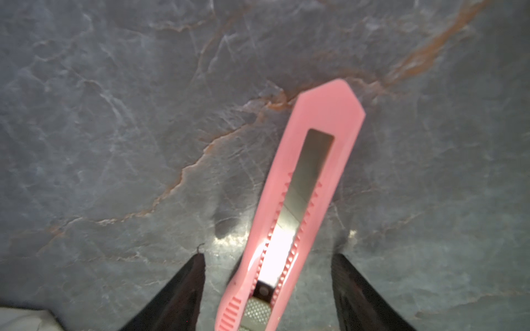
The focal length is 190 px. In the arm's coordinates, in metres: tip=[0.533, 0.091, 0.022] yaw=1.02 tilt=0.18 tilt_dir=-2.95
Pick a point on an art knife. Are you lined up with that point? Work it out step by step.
Art knife: at (301, 200)
Where the gripper would land: (266, 267)
Gap right in the image ≈ 0.014 m
Gap up in the image ≈ 0.038 m
Image right, in the arm's axes = (cos(yaw), sin(yaw)) = (cos(1.02), sin(1.02)) = (0.523, 0.852)
Image up, in the arm's axes = (-sin(yaw), cos(yaw)) = (-0.852, 0.523)
Move = gap right * image right + gap up * image up = 0.014 * (0.523, 0.852) + 0.038 * (-0.852, 0.523) = (-0.025, 0.032) m
Target = tip + move = (0.533, 0.091) + (-0.025, 0.032) = (0.508, 0.123) m
Distance to move = sqrt((-0.025)^2 + 0.032^2) = 0.041 m
Lined up (within 0.02 m)? 0.041 >= 0.02, so no
